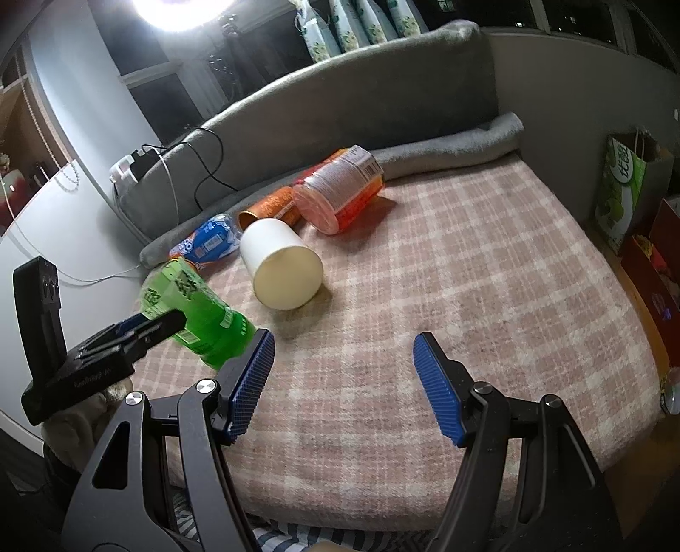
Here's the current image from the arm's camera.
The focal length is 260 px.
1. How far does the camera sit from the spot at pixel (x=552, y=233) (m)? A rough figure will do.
0.20 meters or so.
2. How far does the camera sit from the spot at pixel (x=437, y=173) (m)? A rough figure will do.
0.34 meters or so.
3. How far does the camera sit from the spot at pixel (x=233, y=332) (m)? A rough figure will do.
0.23 meters or so.
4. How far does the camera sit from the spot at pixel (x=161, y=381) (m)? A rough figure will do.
0.28 meters or so.
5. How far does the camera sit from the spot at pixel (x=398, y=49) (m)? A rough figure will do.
0.26 meters or so.
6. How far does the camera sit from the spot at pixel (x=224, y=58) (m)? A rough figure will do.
0.82 meters or so.
